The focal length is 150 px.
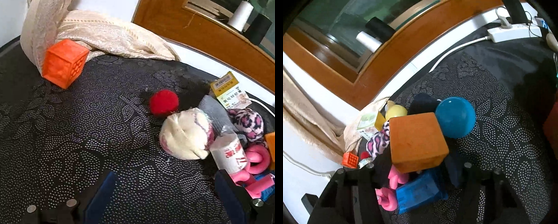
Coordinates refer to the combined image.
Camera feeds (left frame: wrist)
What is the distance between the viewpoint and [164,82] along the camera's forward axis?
11.87 inches

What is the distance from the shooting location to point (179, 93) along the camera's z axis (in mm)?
290

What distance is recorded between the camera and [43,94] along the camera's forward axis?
0.677 feet

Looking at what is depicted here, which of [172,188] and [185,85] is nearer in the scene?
[172,188]

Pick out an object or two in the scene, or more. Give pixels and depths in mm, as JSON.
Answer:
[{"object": "dark cloth", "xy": [37, 141], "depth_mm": 152}, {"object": "orange cube", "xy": [63, 65], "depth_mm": 201}, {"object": "red pompom", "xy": [163, 103], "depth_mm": 206}, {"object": "pale sock ball", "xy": [184, 136], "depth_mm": 163}]

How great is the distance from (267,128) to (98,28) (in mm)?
499

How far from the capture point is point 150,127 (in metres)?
0.210

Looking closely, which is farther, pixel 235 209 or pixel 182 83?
pixel 182 83

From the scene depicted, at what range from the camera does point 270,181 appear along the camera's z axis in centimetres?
11.8

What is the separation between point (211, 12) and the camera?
0.381m

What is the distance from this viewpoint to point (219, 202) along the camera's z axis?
14.4cm

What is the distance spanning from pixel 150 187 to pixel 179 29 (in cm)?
39.1

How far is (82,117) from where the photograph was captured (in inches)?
7.63

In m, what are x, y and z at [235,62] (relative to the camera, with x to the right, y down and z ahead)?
(0.302, -0.169, 0.401)

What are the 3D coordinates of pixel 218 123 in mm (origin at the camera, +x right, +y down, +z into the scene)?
(112, 15, 194)

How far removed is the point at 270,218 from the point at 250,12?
512 mm

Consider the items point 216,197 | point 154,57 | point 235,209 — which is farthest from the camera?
point 154,57

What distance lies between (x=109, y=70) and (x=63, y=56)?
0.105m
